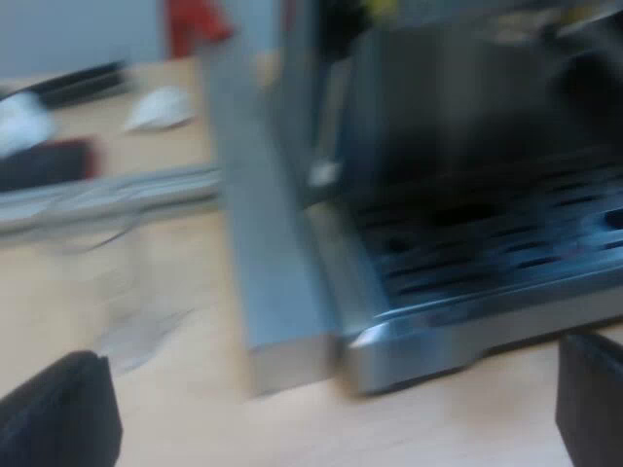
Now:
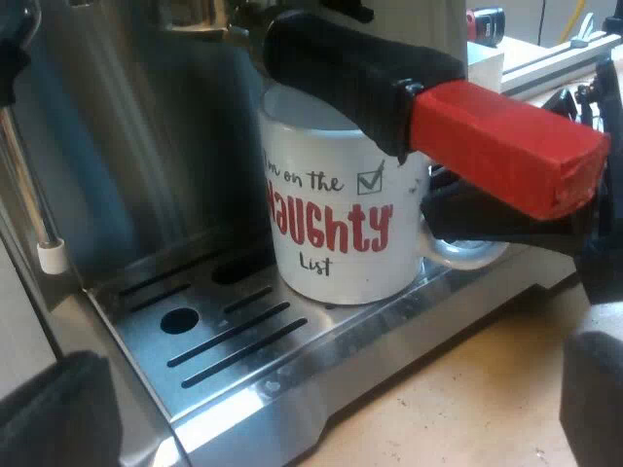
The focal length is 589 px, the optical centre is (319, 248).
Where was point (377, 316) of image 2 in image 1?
[552, 286]
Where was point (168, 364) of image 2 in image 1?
[385, 275]
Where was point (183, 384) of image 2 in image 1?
[394, 292]
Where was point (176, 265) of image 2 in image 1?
[399, 200]
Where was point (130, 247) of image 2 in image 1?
[369, 178]
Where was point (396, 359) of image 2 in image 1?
[555, 322]
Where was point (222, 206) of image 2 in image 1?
[444, 163]
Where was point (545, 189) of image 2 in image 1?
out of view
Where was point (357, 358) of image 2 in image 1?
[527, 312]
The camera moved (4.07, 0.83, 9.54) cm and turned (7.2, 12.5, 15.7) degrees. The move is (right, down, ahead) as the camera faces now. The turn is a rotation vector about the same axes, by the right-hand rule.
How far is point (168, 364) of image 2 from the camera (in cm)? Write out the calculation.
Match in image 1: (385, 275)
Lens distortion: small
Corrected for the turn = (385, 275) rotated by (-7.2, -12.5, -15.7) degrees = (273, 348)
Disparity in x = 273 - 168 = 105 px
Pixels from centre = 273 - 319 = -46 px
Depth = (focal length × move right - pixels from centre × move ahead) / disparity = (589 × 4.07 - (-46) × 9.54) / 105 = (2397.23 - (-438.84)) / 105 = 2836.07 / 105 = 27.0 cm
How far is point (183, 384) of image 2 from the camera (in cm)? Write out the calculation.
Match in image 1: (394, 292)
Lens distortion: small
Corrected for the turn = (394, 292) rotated by (-7.2, -12.5, -15.7) degrees = (286, 362)
Disparity in x = 286 - 183 = 103 px
Pixels from centre = 286 - 319 = -33 px
Depth = (focal length × move right - pixels from centre × move ahead) / disparity = (589 × 4.07 - (-33) × 9.54) / 103 = (2397.23 - (-314.82)) / 103 = 2712.05 / 103 = 26.3 cm
